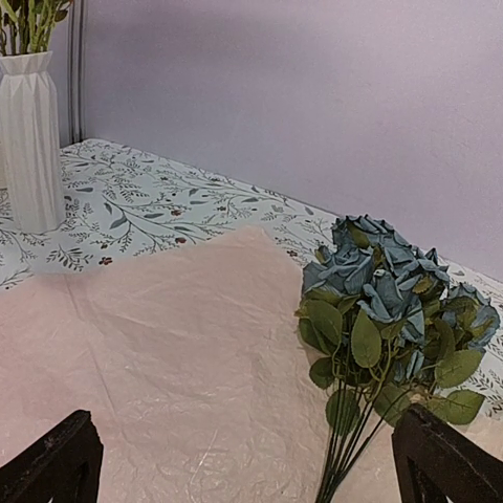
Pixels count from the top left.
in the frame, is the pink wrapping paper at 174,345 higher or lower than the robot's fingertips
Higher.

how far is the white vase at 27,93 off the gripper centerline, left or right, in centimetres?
left 24.9

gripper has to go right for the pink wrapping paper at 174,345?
No.

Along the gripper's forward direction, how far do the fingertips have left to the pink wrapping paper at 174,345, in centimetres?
19.1

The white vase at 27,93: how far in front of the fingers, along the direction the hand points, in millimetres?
319

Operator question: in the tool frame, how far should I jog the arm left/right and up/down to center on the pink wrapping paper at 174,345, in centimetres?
left 6.4, then down 13.0

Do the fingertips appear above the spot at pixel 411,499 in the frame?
Yes.

